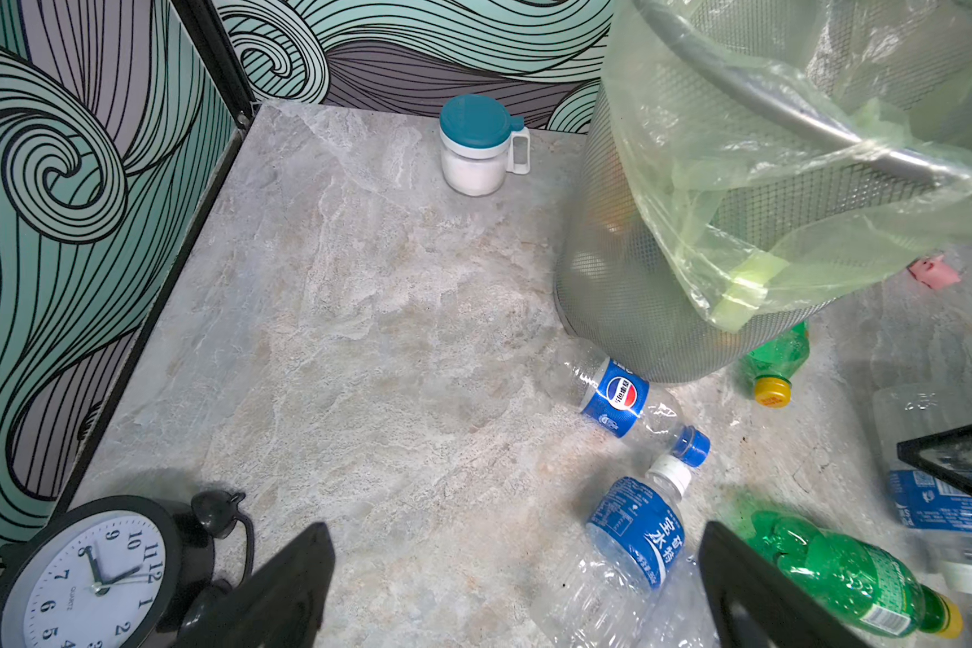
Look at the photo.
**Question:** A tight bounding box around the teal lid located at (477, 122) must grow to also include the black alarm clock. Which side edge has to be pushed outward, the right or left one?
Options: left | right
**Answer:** left

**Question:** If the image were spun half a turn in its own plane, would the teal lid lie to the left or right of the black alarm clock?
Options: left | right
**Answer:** left

